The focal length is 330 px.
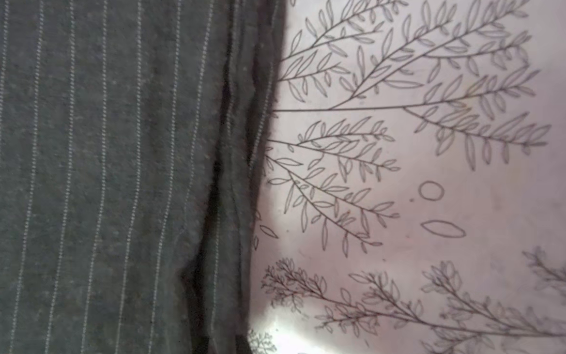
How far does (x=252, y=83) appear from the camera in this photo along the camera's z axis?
114 mm

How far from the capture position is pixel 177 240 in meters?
0.114

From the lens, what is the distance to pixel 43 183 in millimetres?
107

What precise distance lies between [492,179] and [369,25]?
57 mm

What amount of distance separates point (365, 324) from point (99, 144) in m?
0.110

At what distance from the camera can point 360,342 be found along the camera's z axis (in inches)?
4.76

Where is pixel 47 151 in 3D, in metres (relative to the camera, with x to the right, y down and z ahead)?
(-0.087, -0.009, 0.106)

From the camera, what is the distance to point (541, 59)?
0.105 meters

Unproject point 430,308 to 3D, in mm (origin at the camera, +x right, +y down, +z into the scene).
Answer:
(45, 39, 115)

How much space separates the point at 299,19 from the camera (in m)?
0.117

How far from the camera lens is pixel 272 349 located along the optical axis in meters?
0.129

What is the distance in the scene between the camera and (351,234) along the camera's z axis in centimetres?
11.9

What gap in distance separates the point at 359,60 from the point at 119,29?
8.1 centimetres

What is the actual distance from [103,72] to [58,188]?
4.3cm

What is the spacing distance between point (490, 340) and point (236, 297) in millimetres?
79

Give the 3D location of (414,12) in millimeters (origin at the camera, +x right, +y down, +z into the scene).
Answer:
(40, -48, 110)

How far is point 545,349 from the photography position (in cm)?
10.9
